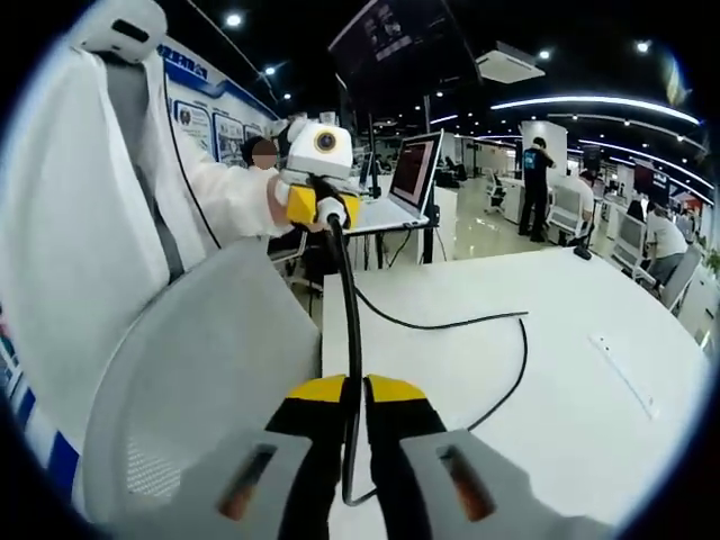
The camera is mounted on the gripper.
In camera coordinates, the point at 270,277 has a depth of 38.0 cm.
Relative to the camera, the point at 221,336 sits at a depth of 24.5 cm.
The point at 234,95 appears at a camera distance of 213.4 cm.
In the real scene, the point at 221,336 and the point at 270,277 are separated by 15.3 cm, point to point.
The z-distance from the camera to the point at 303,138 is 24.0 cm.
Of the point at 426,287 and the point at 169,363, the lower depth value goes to the point at 169,363.
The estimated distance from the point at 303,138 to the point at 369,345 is 35.6 cm.
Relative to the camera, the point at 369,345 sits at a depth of 42.4 cm.
